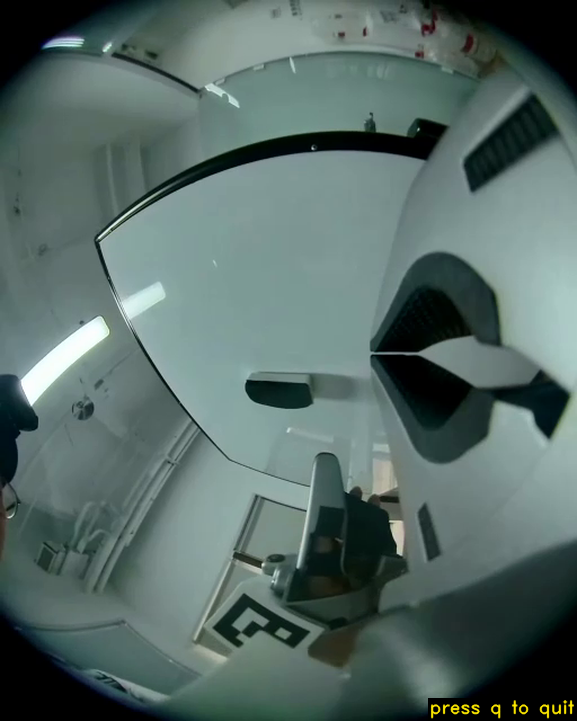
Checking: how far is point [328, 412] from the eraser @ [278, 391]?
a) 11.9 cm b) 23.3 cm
a
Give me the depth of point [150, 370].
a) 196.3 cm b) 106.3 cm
a
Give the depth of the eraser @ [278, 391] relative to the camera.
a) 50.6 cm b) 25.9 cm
b
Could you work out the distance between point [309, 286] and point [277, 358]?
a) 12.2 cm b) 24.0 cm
a
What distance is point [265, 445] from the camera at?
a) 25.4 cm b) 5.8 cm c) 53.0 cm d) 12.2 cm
c
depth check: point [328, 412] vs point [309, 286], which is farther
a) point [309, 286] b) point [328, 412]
b
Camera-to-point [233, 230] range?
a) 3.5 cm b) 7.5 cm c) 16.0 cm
c
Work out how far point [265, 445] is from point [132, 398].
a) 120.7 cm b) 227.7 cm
b
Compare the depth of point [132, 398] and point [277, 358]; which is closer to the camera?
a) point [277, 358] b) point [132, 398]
a
